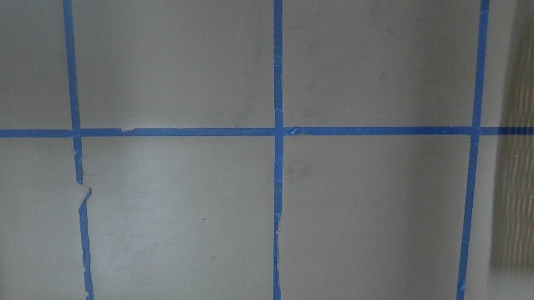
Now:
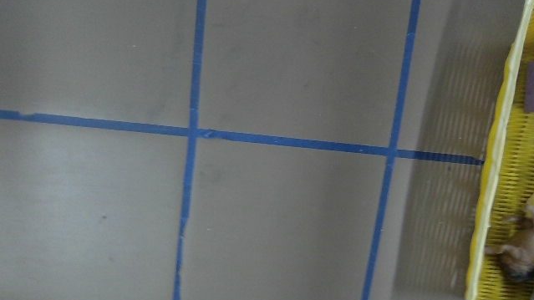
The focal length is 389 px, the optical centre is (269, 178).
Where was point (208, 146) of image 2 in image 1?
[295, 143]
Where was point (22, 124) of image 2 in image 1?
[125, 140]
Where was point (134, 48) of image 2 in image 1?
[221, 59]
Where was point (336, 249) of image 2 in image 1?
[427, 232]
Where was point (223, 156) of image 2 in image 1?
[309, 151]
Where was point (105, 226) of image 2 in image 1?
[205, 228]
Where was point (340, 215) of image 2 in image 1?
[429, 197]
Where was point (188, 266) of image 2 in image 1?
[284, 261]
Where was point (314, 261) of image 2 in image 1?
[406, 246]
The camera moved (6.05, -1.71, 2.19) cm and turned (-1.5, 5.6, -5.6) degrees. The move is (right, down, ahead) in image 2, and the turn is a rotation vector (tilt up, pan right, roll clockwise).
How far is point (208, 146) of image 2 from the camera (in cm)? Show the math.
Same point in image 1: (295, 143)
Lens distortion: small
With the camera's turn undone = (295, 143) rotated by (1.5, -5.6, 5.6) degrees = (261, 134)
Disparity in x = 261 − 208 = 53 px
Pixels from centre = 261 − 269 = -8 px
Depth = (focal length × move right − pixels from centre × move ahead) ÷ disparity = (389 × 6.05 − (-8) × 2.19) ÷ 53 = (2353.45 − (-17.52)) ÷ 53 = 2370.97 ÷ 53 = 44.7 cm
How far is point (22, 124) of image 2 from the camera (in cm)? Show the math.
Same point in image 1: (125, 140)
Lens distortion: small
With the camera's turn undone = (125, 140) rotated by (1.5, -5.6, 5.6) degrees = (85, 111)
Disparity in x = 85 − 22 = 63 px
Pixels from centre = 85 − 269 = -184 px
Depth = (focal length × move right − pixels from centre × move ahead) ÷ disparity = (389 × 6.05 − (-184) × 2.19) ÷ 63 = (2353.45 − (-402.96)) ÷ 63 = 2756.41 ÷ 63 = 43.8 cm
